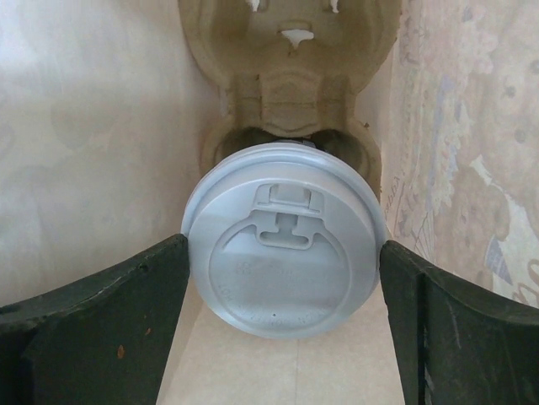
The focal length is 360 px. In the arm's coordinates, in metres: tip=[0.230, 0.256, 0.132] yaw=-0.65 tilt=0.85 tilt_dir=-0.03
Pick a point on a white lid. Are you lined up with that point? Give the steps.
White lid: pixel (285, 225)
Going straight down, the gripper lands at: (283, 244)
Error right in the image ≈ -0.001 m
Error up in the image ≈ 0.009 m
Image right, in the arm's axes = (cos(yaw), sin(yaw)) = (cos(-0.65), sin(-0.65)) = (0.796, -0.605)
Image up, in the arm's axes = (-sin(yaw), cos(yaw)) = (0.605, 0.796)
Move = error right * image right + error up * image up = -0.001 * (0.796, -0.605) + 0.009 * (0.605, 0.796) = (0.005, 0.008) m
New position = tip + move = (0.230, 0.256) + (0.005, 0.008) = (0.235, 0.264) m
Length of the move = sqrt(0.005^2 + 0.008^2) = 0.009 m
Lined up (within 0.02 m)? 0.009 < 0.02, so yes
